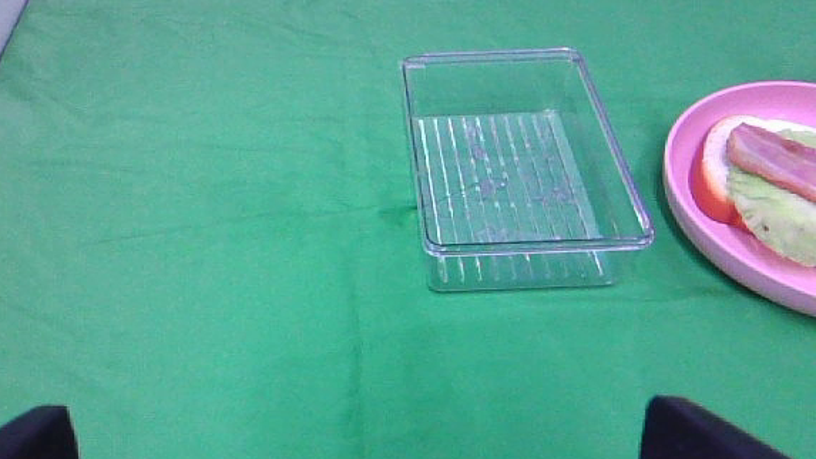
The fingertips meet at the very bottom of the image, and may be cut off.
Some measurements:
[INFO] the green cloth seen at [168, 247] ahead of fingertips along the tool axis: 34.6cm
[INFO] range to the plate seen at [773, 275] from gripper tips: 38.6cm
